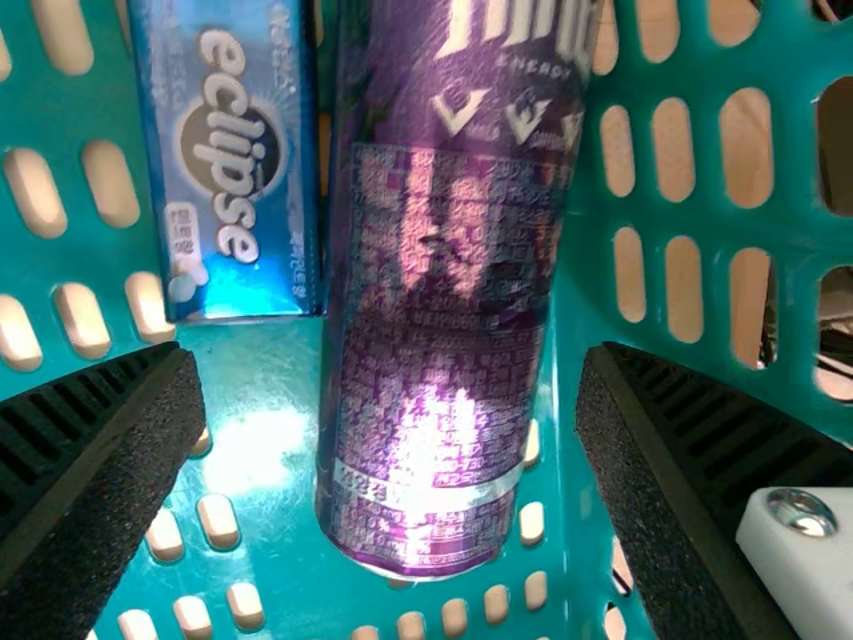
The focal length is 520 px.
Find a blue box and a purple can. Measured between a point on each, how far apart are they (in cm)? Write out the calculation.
Blue box: at (223, 66), depth: about 11.5 cm
Purple can: at (460, 92), depth: about 9.8 cm
Gap in the image plane: about 5.4 cm
Depth gap = 11.5 - 9.8 = 1.7 cm
Total distance = sqrt(gap in the image plane^2 + depth gap^2) = sqrt(5.4^2 + 1.7^2) = 5.7 cm
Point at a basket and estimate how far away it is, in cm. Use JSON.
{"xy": [81, 303], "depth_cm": 14.3}
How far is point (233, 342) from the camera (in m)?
0.156
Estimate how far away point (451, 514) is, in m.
0.122
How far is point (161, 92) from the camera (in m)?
0.114
